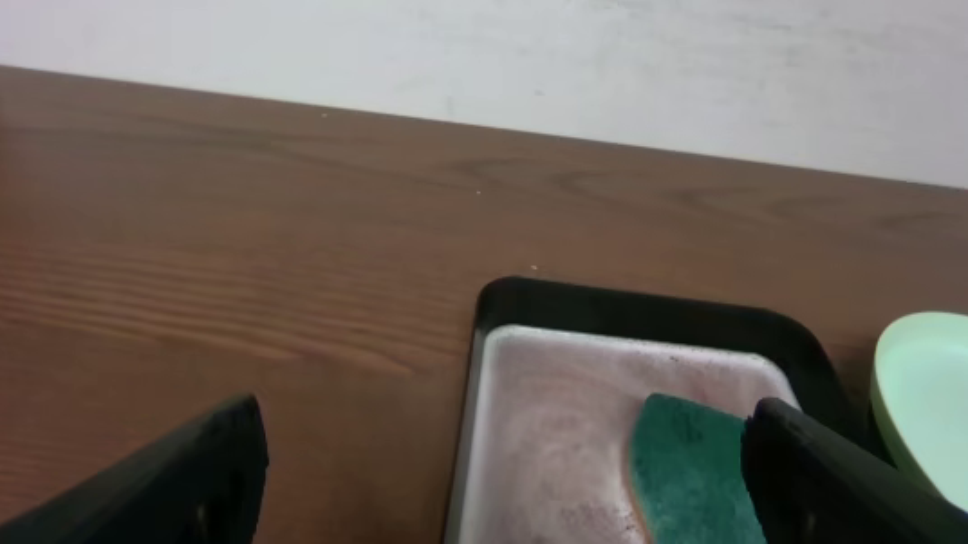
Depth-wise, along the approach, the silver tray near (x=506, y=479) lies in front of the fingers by 10.8 cm.
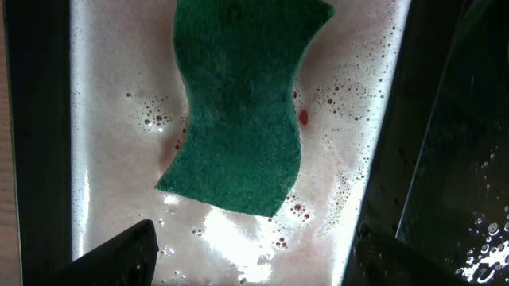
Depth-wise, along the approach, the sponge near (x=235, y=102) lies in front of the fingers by 4.7 cm.
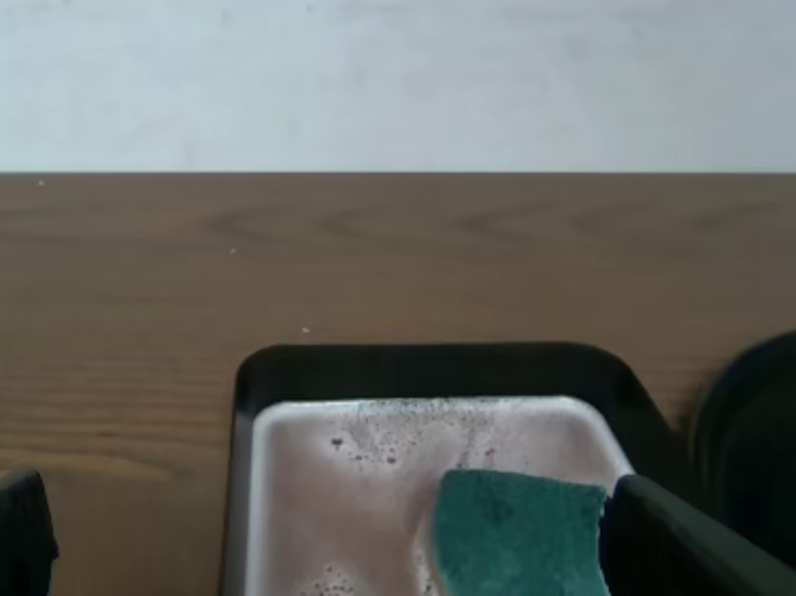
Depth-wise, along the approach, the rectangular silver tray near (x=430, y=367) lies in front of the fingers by 21.3 cm.
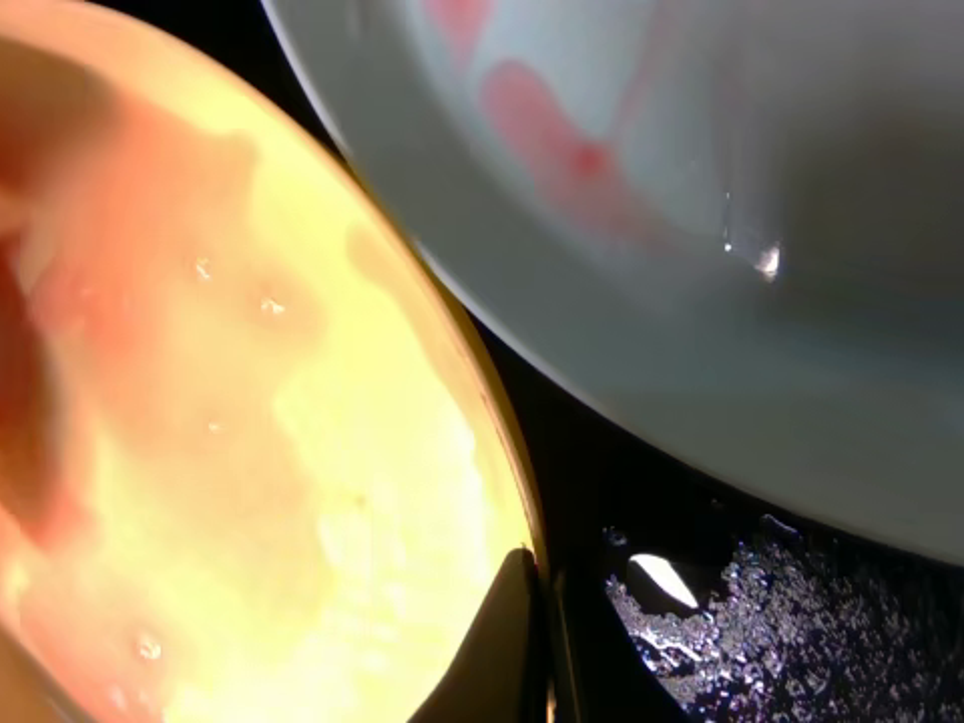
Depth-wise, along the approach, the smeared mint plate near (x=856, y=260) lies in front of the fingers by 1.0 cm.
